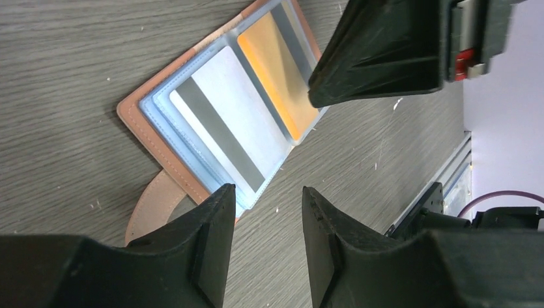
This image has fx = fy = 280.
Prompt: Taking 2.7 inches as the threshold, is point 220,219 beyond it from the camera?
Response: Yes.

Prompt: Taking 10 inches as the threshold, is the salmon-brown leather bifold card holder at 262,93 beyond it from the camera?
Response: No.

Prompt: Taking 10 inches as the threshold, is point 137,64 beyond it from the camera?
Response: No.

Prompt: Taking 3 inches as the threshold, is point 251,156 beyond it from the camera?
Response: Yes.

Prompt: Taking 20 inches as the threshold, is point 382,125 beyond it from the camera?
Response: No.

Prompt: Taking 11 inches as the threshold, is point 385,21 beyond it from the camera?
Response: No.

